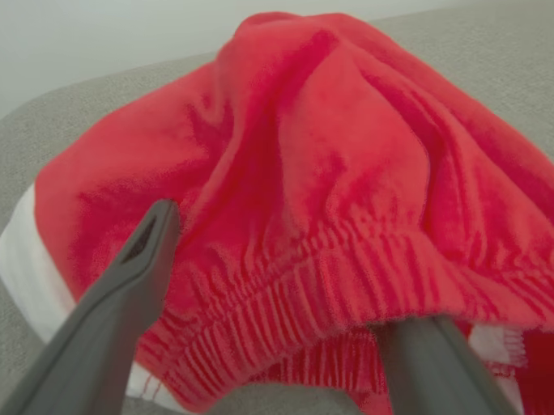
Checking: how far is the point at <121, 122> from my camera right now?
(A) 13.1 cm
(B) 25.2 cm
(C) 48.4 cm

(A) 13.1 cm

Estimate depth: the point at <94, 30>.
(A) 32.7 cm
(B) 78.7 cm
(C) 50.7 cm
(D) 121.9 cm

(C) 50.7 cm

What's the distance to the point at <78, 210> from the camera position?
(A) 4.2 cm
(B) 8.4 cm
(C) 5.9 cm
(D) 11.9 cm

(D) 11.9 cm

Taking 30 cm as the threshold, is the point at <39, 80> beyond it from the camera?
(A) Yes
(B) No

(A) Yes

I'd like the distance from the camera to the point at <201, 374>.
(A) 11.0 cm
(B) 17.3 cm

(A) 11.0 cm

